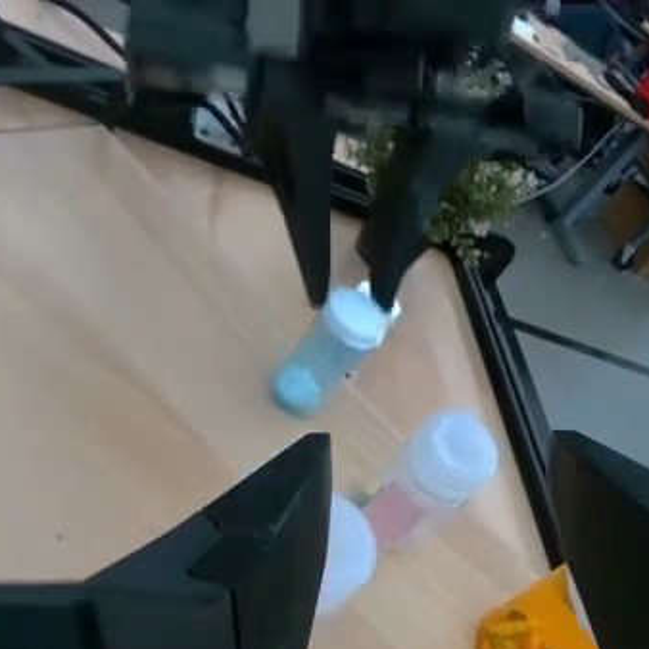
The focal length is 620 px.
Sorting the white bottle at pixel (450, 457) and the pale blue bottle at pixel (344, 336) by pixel x in ascending order, which comes first, the white bottle at pixel (450, 457) or the pale blue bottle at pixel (344, 336)?

the pale blue bottle

If the white bottle at pixel (450, 457) slid sideways at a constant speed, which way, left or right, would get it out of the photo later?

left

